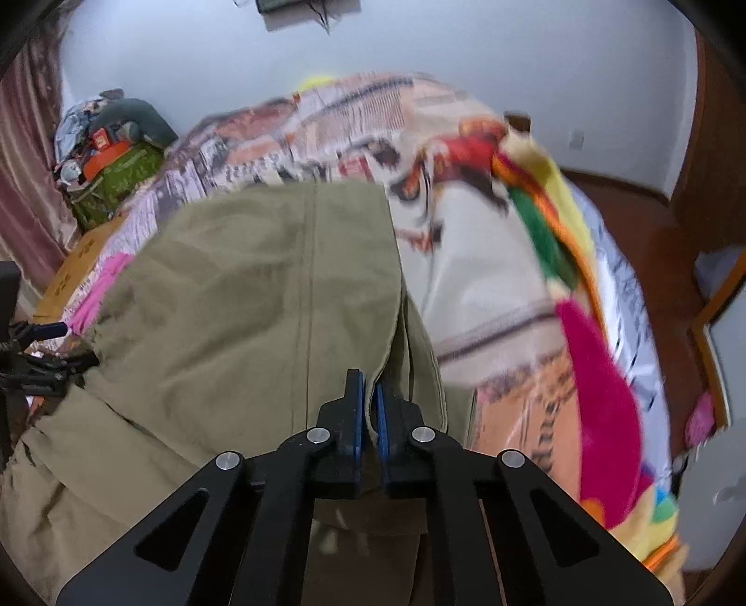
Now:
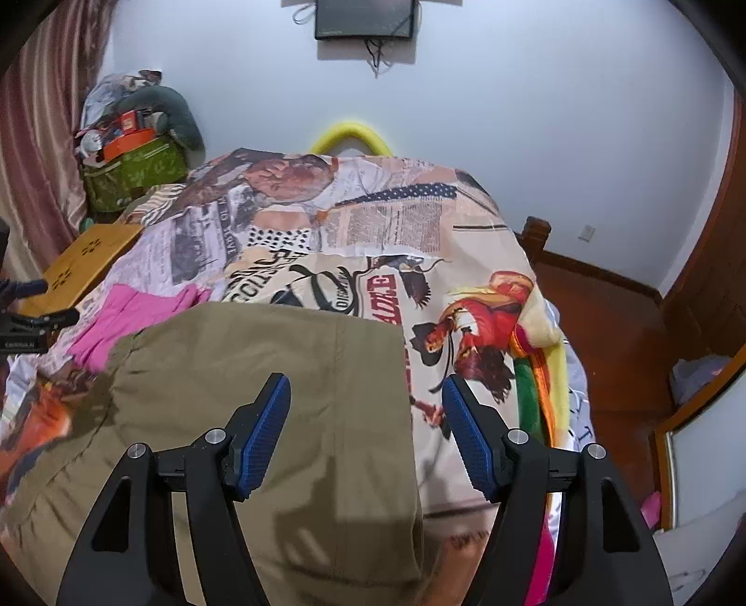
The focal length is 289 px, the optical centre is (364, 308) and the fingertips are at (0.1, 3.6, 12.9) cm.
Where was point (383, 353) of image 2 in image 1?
[356, 196]
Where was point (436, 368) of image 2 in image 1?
[417, 205]
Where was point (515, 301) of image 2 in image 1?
[488, 134]
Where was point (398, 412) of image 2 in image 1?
[379, 243]
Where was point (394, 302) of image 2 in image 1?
[367, 173]
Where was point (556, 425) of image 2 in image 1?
[579, 245]
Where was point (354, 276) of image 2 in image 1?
[325, 167]
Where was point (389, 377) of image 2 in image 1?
[364, 212]
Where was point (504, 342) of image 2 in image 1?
[484, 164]
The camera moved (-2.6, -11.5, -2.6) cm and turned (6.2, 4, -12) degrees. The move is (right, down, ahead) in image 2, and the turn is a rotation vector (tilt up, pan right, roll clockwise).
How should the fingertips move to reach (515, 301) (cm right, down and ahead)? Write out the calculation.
Match in image 1: (488, 134)
Lens distortion: too large to triangulate
Depth by eye ≈ 29.0 cm
Right of the camera ≈ 16.9 cm
Down from the camera ≈ -0.8 cm
From the fingertips = (right, down, depth) − fingertips = (16.9, -0.8, 29.0) − (0.1, 3.6, 12.9) = (16.8, -4.4, 16.1) cm
Would closing now pinch that exact spot? no
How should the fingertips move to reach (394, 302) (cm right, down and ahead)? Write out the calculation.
Match in image 1: (367, 173)
Lens distortion: too large to triangulate
Depth by eye ≈ 35.7 cm
Right of the camera = (x − centre x) × depth / focal length = (394 − 364) × 35.7 / 289 = 3.7 cm
Down from the camera = (y − centre y) × depth / focal length = (302 − 308) × 35.7 / 289 = -0.7 cm
From the fingertips = (right, down, depth) − fingertips = (3.7, -0.7, 35.7) − (0.1, 3.6, 12.9) = (3.6, -4.3, 22.8) cm
Would closing now pinch that exact spot? no
